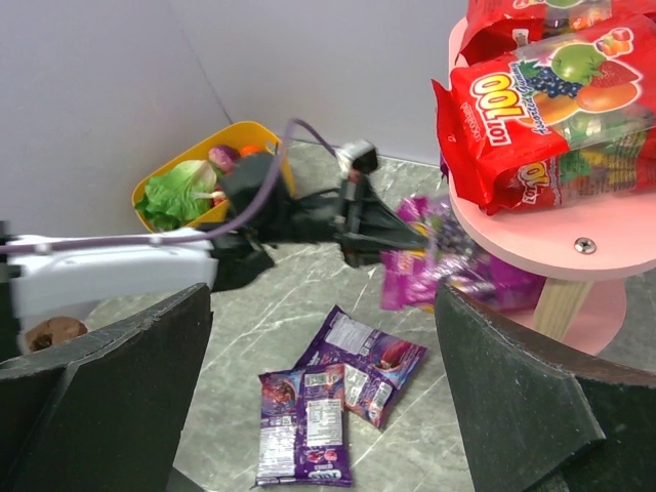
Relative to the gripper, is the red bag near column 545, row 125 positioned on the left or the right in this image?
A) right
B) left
A
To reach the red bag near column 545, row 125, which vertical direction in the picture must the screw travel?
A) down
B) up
B
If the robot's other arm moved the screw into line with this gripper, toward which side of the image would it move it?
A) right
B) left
B
